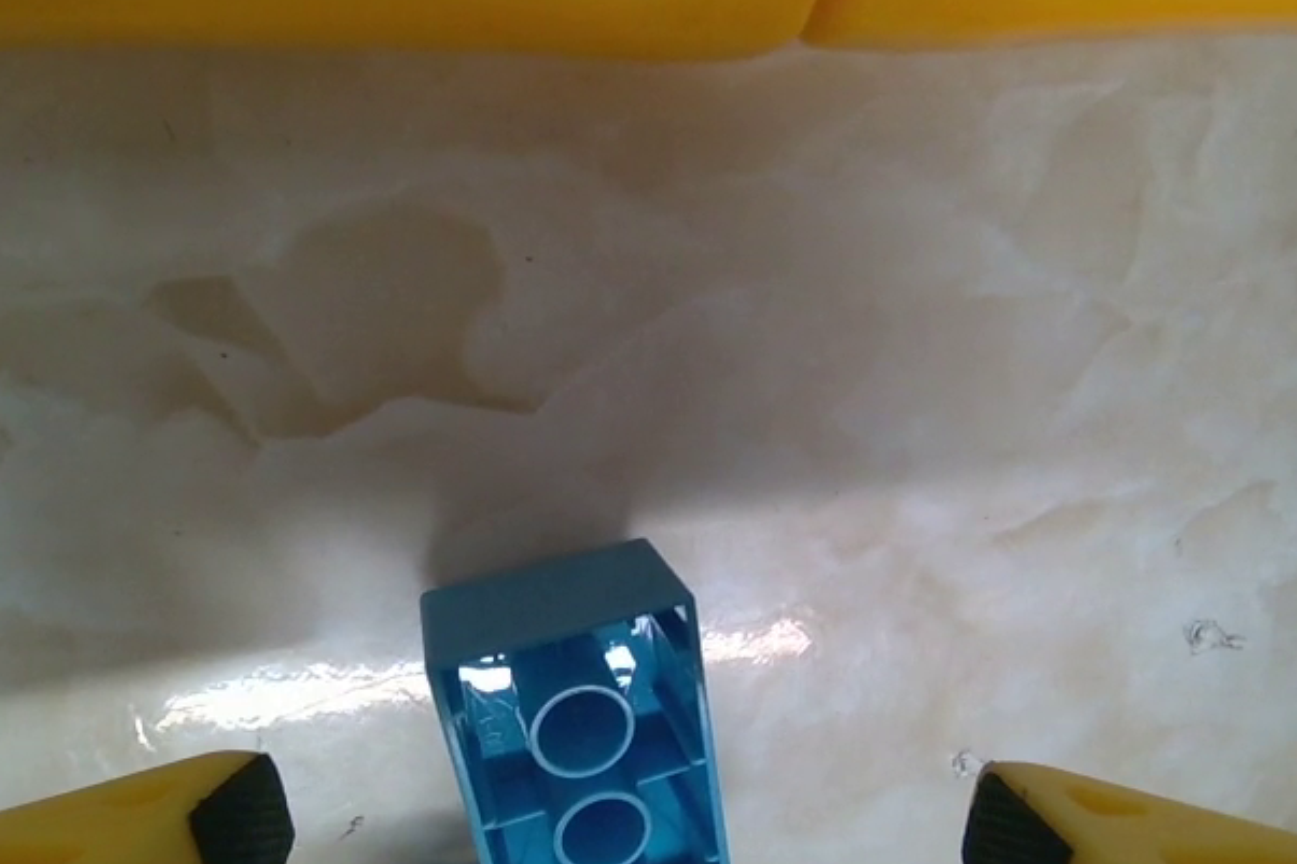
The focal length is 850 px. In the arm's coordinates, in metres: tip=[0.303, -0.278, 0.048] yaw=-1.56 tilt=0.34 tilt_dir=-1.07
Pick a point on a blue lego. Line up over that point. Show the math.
Blue lego: at (587, 826)
Where the gripper would land: (596, 742)
Offset right in the picture ≈ -0.001 m
Offset up in the picture ≈ -0.014 m
Picture right, in the arm's axes = (cos(yaw), sin(yaw)) = (cos(-1.56), sin(-1.56)) = (0.011, -1.000)
Picture up, in the arm's axes = (-sin(yaw), cos(yaw)) = (1.000, 0.011)
Move = offset right × picture right + offset up × picture up = -0.001 × (0.011, -1.000) + (-0.014) × (1.000, 0.011) = (-0.014, 0.001) m
New position = tip + move = (0.303, -0.278) + (-0.014, 0.001) = (0.289, -0.277) m
Length of the move = √((-0.014)² + 0.001²) = 0.014 m
Lined up before the move (within 0.02 m)? 0.014 < 0.02, so yes
